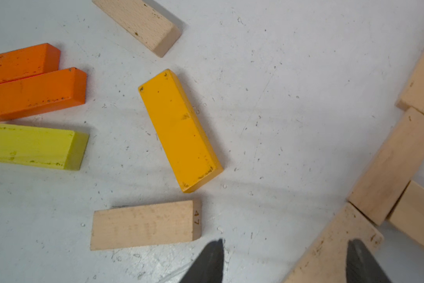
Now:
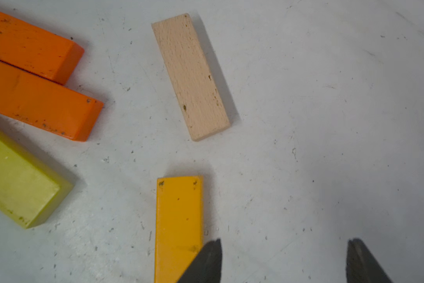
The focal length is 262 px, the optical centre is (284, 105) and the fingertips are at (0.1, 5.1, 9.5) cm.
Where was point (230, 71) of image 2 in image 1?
out of view
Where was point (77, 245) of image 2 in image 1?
[108, 170]
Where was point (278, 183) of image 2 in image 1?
[237, 47]
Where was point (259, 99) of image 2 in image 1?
[194, 3]
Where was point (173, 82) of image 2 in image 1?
[122, 25]
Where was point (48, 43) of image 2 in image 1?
[31, 53]
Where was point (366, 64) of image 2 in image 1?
out of view
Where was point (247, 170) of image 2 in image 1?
[208, 53]
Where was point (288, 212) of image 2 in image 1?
[256, 62]
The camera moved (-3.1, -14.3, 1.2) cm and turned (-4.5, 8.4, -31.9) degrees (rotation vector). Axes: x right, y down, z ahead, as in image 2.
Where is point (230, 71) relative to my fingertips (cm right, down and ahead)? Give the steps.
In image 1: out of view, so can't triangulate
Depth by eye ≈ 21.4 cm
Right of the camera ≈ -4.4 cm
Down from the camera ≈ -2.6 cm
From the fingertips = (right, down, depth) − fingertips = (-4.4, -2.6, 21.4) − (0.1, 5.1, 9.5) = (-4.5, -7.7, 11.9) cm
Between the fingers? no
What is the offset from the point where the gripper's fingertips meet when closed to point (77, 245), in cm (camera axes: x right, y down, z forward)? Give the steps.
In image 1: (108, 170)
Lens distortion: small
Without the rotation = (108, 170) rotated by (4.5, -8.4, 31.9) degrees = (44, 30)
Shift in y = 30 − 245 = -215 px
Pixels from centre = 30 − 105 = -75 px
Depth = (focal length × move down − pixels from centre × move ahead) / shift = (262 × (-14.3) − (-75) × 1.2) / (-215) = (-3746.6 − (-90)) / (-215) = -3656.6 / (-215) = 17.0 cm
Right of the camera ≈ -13.5 cm
Down from the camera ≈ 8.5 cm
From the fingertips = (right, down, depth) − fingertips = (-13.5, 8.5, 17.0) − (0.1, 5.1, 9.5) = (-13.6, 3.4, 7.5) cm
Between the fingers? no
